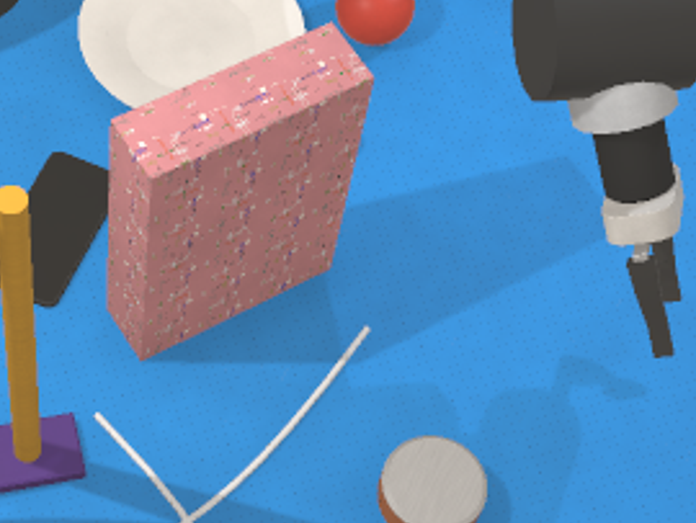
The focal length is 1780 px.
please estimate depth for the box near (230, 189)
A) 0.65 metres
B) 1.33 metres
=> B
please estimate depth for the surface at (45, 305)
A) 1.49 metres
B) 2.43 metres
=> A
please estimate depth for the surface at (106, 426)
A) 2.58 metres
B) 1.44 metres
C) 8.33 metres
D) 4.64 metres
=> B
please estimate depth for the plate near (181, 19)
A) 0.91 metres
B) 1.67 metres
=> B
